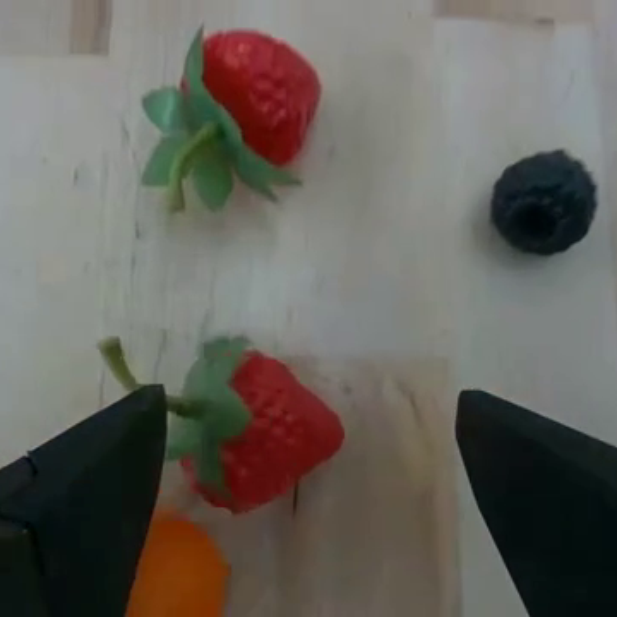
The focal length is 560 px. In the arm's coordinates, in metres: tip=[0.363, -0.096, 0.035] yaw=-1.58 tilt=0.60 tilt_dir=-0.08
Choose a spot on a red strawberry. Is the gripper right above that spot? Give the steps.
Red strawberry: pixel (256, 436)
Where the gripper would land: (313, 411)
Offset right in the image ~ -0.012 m
Offset up in the image ~ -0.005 m
Image right, in the arm's axes = (cos(yaw), sin(yaw)) = (cos(-1.58), sin(-1.58)) = (-0.009, -1.000)
Image up, in the arm's axes = (-sin(yaw), cos(yaw)) = (1.000, -0.009)
Move = offset right * image right + offset up * image up = -0.012 * (-0.009, -1.000) + (-0.005) * (1.000, -0.009) = (-0.005, 0.012) m
Target = tip + move = (0.363, -0.096) + (-0.005, 0.012) = (0.358, -0.084) m
Distance to move = sqrt((-0.005)**2 + 0.012**2) = 0.013 m
Lined up (within 0.02 m)? 0.013 < 0.02, so yes
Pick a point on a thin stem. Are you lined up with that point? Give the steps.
Thin stem: pixel (208, 134)
Where the gripper would land: (313, 411)
Offset right in the image ~ -0.023 m
Offset up in the image ~ 0.057 m
Image right, in the arm's axes = (cos(yaw), sin(yaw)) = (cos(-1.58), sin(-1.58)) = (-0.009, -1.000)
Image up, in the arm's axes = (-sin(yaw), cos(yaw)) = (1.000, -0.009)
Move = offset right * image right + offset up * image up = -0.023 * (-0.009, -1.000) + 0.057 * (1.000, -0.009) = (0.057, 0.022) m
Target = tip + move = (0.363, -0.096) + (0.057, 0.022) = (0.420, -0.074) m
Distance to move = sqrt(0.057**2 + 0.022**2) = 0.061 m
Lined up (within 0.02 m)? 0.061 >= 0.02, so no
